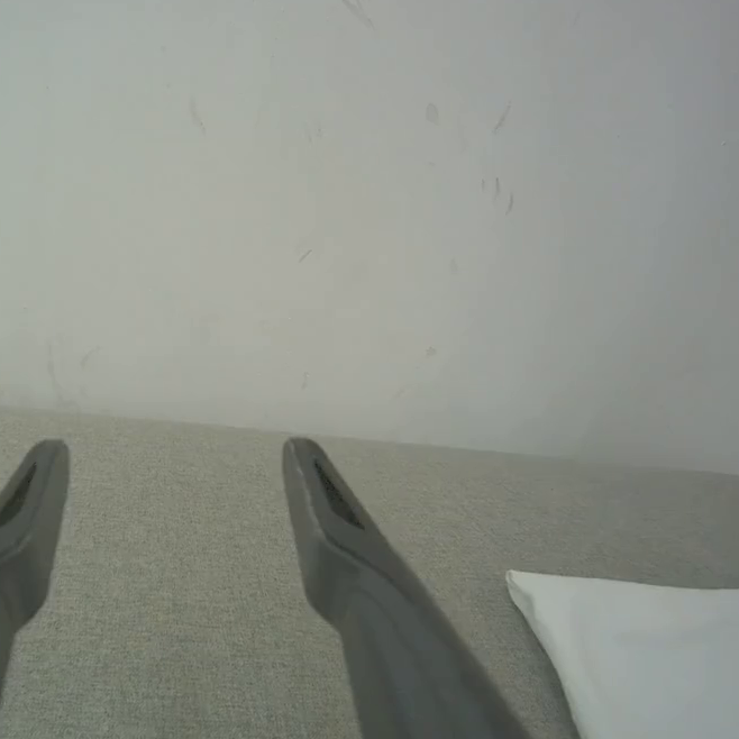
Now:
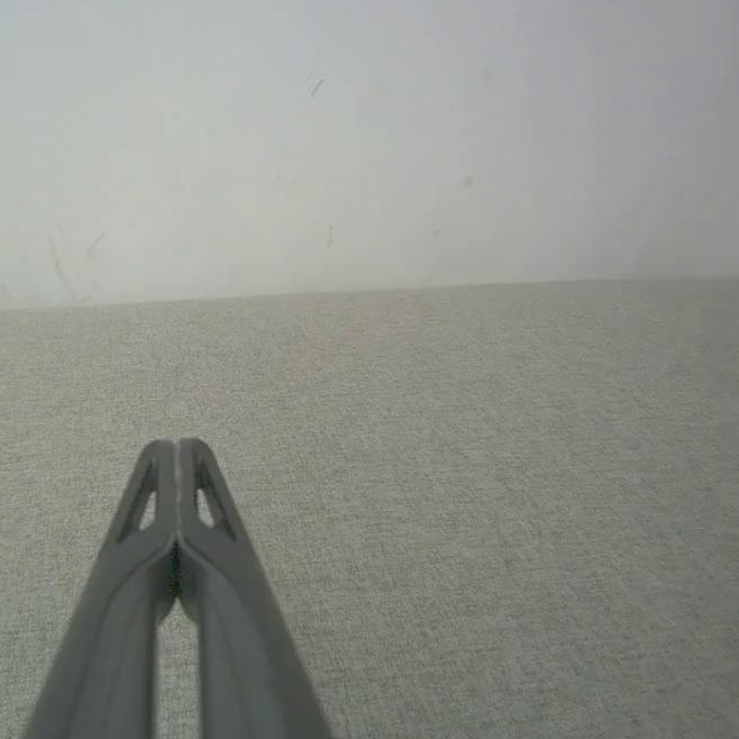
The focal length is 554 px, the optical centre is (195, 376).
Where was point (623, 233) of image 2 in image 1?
[570, 417]
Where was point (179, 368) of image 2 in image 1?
[144, 491]
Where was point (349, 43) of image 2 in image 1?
[339, 224]
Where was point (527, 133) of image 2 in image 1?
[487, 319]
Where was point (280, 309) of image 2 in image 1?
[246, 447]
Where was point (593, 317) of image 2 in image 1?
[526, 499]
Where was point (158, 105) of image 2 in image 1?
[167, 246]
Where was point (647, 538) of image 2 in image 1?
[542, 722]
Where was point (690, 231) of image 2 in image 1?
[630, 425]
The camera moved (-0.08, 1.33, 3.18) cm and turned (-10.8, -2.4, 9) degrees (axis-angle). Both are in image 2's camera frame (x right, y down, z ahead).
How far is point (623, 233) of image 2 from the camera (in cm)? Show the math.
In image 1: (570, 417)
Lens distortion: too large to triangulate
Depth by eye: about 56.1 cm
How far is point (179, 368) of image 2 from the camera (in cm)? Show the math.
In image 1: (144, 491)
Lens distortion: small
Without the rotation = (144, 491) rotated by (10.8, 2.4, -9) degrees = (178, 390)
Parallax in y = 390 - 368 = 22 px
Pixels from centre = 390 - 376 = 14 px
Depth = (focal length * move down - pixels from centre * move ahead) / parallax = (554 * 1.33 - 14 * 3.18) / 22 = (736.82 - 44.52) / 22 = 692.3 / 22 = 31.5 cm
